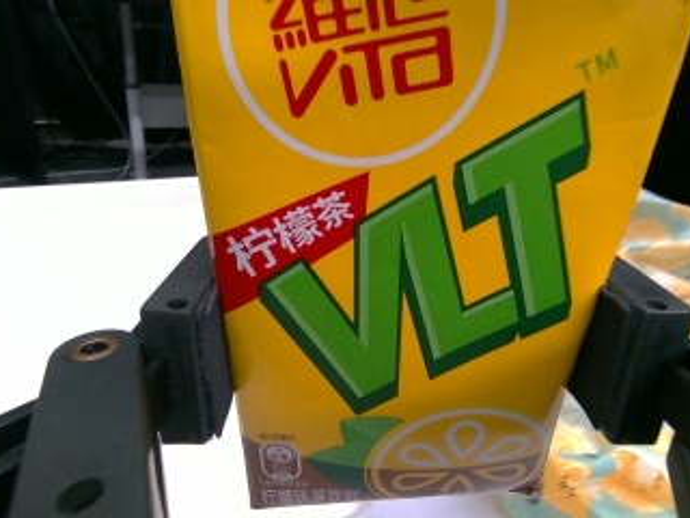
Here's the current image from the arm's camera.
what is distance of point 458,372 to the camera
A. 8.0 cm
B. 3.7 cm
A. 8.0 cm
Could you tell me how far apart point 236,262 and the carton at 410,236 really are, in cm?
2.6 cm
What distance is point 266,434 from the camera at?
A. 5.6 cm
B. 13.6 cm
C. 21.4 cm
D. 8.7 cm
D. 8.7 cm
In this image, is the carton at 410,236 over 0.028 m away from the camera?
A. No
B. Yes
B. Yes
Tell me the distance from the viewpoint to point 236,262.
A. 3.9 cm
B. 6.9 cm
B. 6.9 cm
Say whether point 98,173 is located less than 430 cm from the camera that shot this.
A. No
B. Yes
B. Yes
